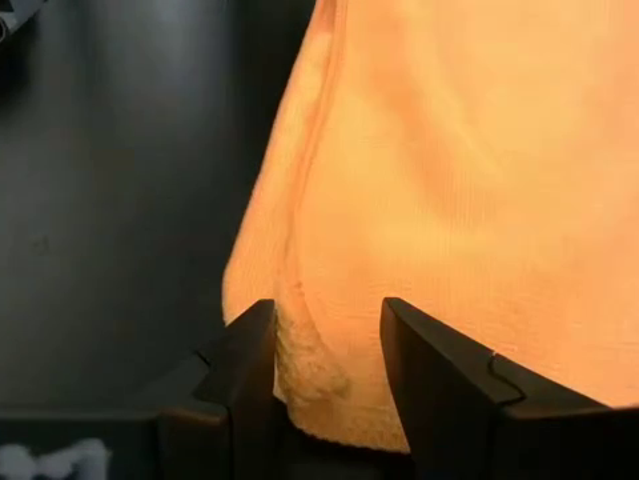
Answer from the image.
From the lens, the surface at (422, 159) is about 0.163 meters away.
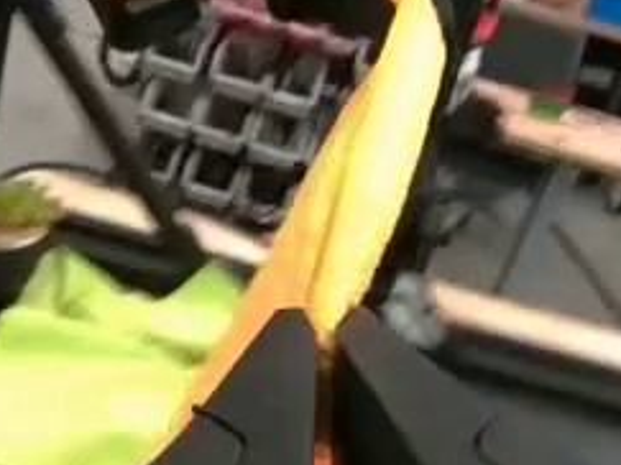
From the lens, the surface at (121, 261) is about 0.686 meters away.
